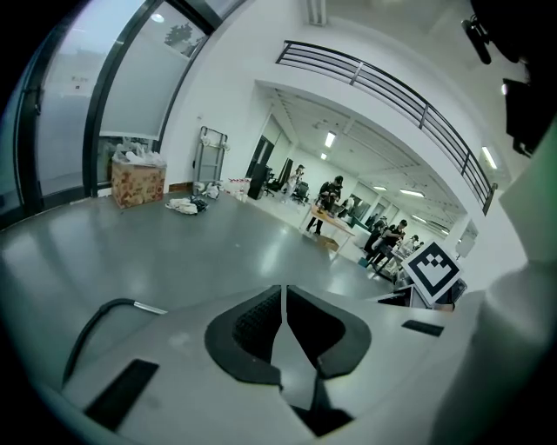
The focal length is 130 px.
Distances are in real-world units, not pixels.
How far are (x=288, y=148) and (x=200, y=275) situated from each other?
6416 mm

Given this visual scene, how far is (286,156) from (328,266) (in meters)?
5.63

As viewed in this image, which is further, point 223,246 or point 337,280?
point 337,280

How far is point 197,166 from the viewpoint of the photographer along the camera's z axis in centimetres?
178.8

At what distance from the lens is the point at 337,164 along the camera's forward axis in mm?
5565

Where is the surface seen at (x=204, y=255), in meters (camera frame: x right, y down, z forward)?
(-0.710, 0.314, 1.073)

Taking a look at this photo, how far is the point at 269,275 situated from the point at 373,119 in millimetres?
2740

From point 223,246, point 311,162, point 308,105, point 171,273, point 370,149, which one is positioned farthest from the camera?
point 311,162

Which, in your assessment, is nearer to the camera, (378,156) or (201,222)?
(201,222)

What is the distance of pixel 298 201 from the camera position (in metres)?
6.25

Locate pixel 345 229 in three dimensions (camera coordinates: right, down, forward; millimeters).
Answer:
(1215, 180, 2385)

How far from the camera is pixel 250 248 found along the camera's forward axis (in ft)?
4.83

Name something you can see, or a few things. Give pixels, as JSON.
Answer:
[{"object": "hose", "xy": [91, 327]}]

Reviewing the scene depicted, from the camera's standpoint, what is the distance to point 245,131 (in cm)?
256.1

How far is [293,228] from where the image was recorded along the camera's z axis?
2619 mm

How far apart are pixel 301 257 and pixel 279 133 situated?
4820mm

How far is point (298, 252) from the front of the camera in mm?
1846

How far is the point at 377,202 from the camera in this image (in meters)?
5.50
